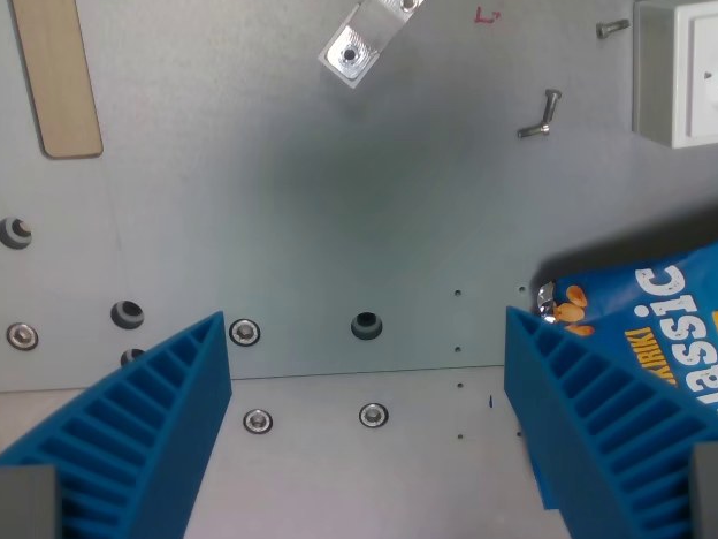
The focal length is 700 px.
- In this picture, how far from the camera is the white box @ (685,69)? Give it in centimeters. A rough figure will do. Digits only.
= 28
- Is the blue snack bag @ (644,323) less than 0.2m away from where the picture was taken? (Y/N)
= N
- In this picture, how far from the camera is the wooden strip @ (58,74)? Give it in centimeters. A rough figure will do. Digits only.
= 31
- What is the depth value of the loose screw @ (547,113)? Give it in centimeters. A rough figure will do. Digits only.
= 32
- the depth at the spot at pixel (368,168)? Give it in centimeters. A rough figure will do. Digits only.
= 33
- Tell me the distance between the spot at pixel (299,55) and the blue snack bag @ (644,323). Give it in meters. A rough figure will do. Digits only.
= 0.19
